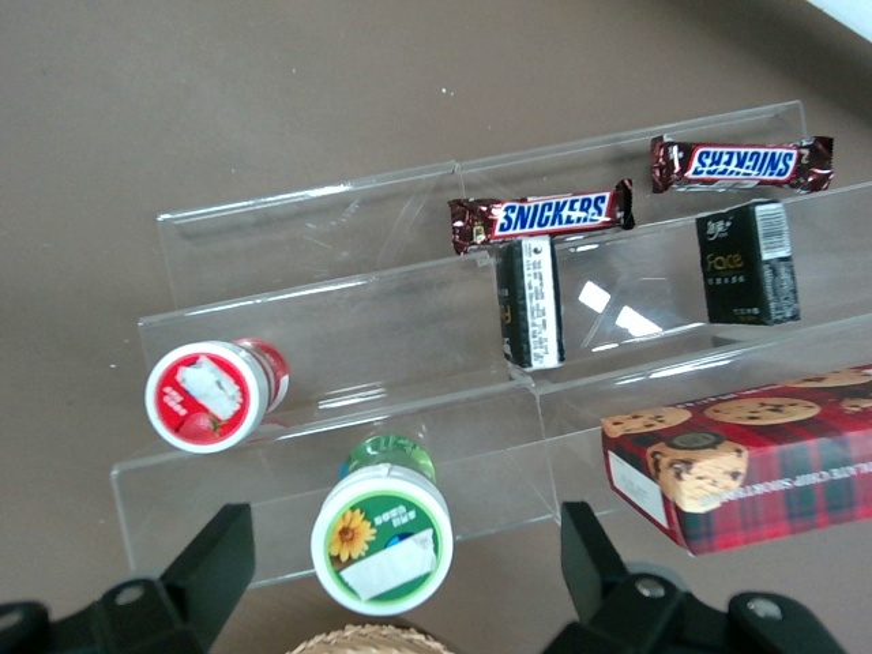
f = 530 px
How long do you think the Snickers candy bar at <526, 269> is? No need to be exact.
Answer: 7 cm
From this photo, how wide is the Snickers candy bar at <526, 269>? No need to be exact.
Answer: 4 cm
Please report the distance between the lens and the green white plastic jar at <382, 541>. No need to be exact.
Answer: 20 cm
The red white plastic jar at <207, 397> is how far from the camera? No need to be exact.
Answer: 25 cm
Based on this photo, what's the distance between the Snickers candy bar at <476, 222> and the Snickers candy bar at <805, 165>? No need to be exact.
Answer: 26 cm
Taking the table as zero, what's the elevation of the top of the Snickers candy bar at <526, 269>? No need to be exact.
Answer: 14 cm
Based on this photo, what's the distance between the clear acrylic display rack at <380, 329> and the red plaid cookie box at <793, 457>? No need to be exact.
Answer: 30 cm
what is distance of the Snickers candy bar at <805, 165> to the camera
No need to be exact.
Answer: 41 cm
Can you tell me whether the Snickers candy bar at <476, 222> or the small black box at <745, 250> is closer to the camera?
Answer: the small black box
